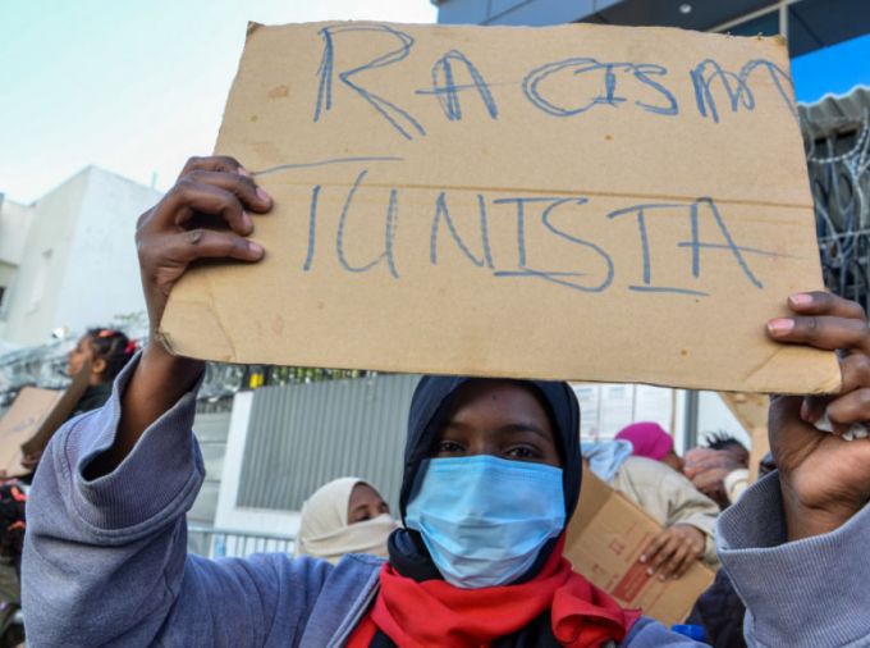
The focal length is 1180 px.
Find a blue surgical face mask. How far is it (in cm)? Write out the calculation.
Location: (485, 516)
Opposite edges: (406, 523), (564, 510)
Apparent size = sqrt((564 - 406)^2 + (523 - 510)^2) = 159 px
Physical size: about 14.6 cm
Distance from the camera = focal length * physical size / apparent size = 1180 * 14.6 / 159 = 108.4 cm
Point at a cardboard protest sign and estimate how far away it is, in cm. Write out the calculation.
Location: (513, 208)
Opposite edges: (196, 269), (810, 213)
Apparent size = sqrt((810 - 196)^2 + (269 - 213)^2) = 617 px
Physical size: about 48.0 cm
Distance from the camera = focal length * physical size / apparent size = 1180 * 48.0 / 617 = 91.8 cm
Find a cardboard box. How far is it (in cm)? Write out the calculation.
Location: (621, 551)
Opposite edges: (580, 496), (686, 615)
Apparent size = sqrt((686 - 580)^2 + (615 - 496)^2) = 159 px
Physical size: about 20.6 cm
Distance from the camera = focal length * physical size / apparent size = 1180 * 20.6 / 159 = 152.9 cm
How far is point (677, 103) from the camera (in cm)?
95.5
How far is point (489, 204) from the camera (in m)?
0.921
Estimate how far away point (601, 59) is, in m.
0.977
